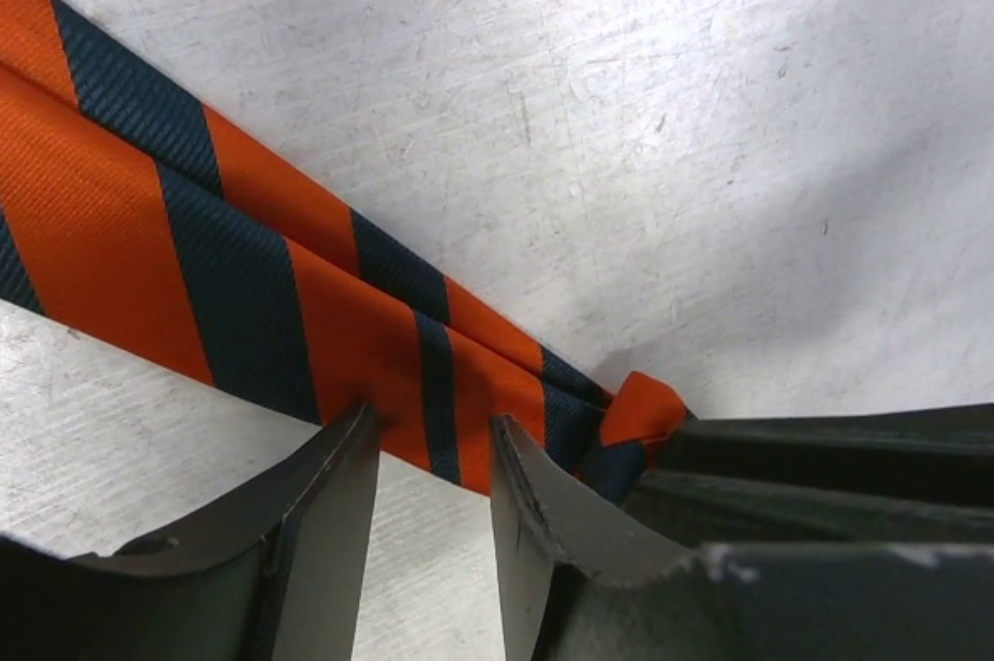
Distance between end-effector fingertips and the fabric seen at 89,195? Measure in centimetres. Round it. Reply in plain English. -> The Euclidean distance from the gripper fingertips to the fabric seen at 89,195 is 8cm.
